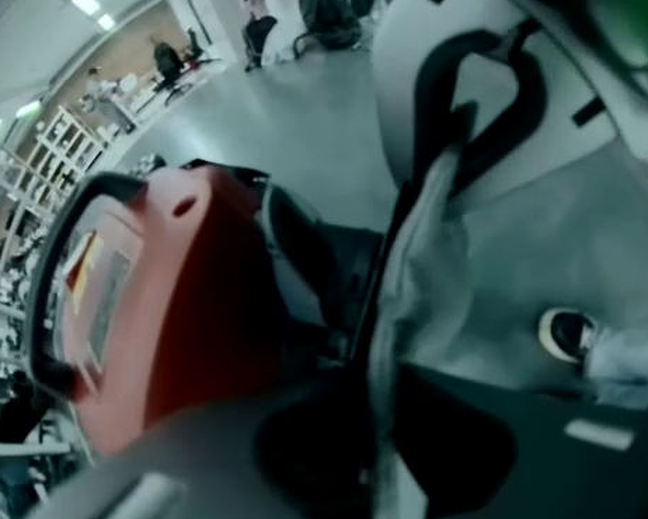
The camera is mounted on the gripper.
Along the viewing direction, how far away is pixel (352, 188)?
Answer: 0.617 m
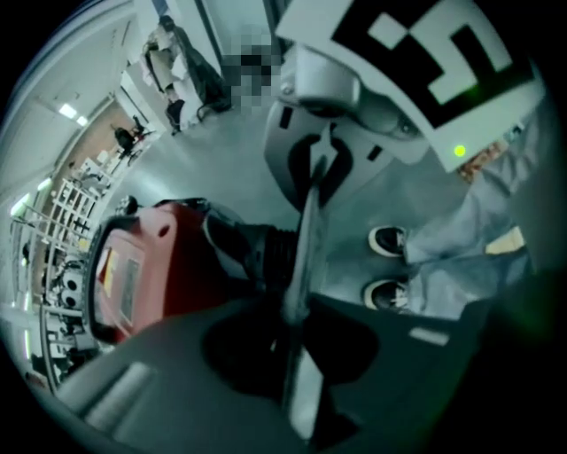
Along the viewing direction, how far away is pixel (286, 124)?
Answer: 0.069 m
